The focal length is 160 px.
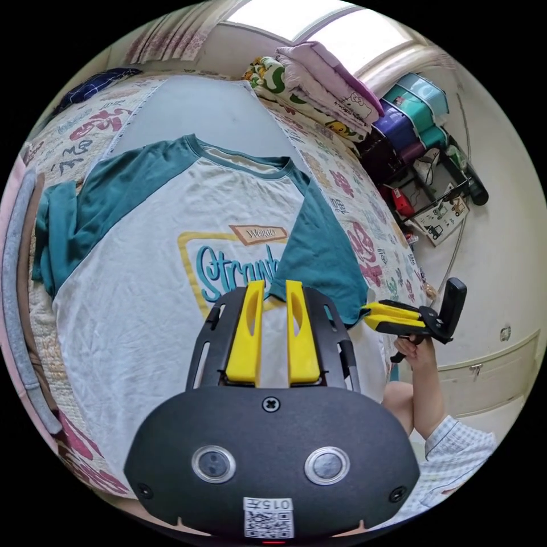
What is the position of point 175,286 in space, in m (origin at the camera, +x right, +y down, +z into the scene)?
(-0.114, 0.010, 0.162)

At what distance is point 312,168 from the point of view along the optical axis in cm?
47.6

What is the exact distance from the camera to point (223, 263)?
0.202 metres

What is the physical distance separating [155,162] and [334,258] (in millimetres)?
389

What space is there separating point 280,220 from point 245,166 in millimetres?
146

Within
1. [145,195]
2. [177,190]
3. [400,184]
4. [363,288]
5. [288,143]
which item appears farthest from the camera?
[400,184]

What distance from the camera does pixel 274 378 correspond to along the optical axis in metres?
0.189

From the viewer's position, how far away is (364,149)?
1167 millimetres

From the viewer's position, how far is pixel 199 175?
21.6 cm

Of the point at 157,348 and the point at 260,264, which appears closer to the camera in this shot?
the point at 157,348

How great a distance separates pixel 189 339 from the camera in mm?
154

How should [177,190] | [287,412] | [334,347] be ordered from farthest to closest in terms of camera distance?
[177,190]
[334,347]
[287,412]

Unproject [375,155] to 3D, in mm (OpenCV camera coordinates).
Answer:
(1086, -1320, 1199)

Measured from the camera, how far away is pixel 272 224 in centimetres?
26.9

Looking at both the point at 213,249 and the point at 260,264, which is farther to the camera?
the point at 260,264

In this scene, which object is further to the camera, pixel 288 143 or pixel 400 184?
pixel 400 184

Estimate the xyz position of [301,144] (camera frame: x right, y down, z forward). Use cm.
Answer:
(10.9, -55.2, 51.8)

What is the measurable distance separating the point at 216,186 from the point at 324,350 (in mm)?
273

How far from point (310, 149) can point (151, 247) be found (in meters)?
0.724

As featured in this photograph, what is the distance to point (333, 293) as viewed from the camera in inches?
11.43

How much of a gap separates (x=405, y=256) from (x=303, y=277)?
99.1 cm

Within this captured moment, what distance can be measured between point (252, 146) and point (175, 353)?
0.466 m

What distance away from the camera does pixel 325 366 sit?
6.4 cm
